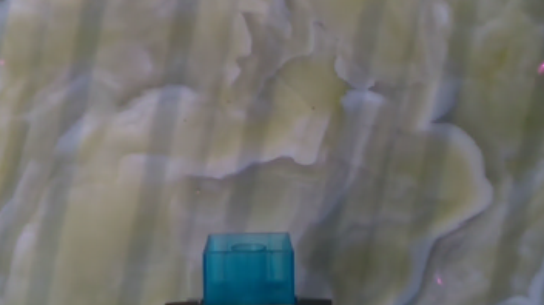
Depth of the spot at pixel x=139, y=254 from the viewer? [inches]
12.2 inches or so.
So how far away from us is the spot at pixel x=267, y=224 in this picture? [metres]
0.309 metres.
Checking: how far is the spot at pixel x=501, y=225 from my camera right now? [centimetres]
Around 31.0 centimetres.
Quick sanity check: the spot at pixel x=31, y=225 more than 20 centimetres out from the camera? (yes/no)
Yes.
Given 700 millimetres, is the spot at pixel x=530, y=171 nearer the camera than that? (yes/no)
Yes.
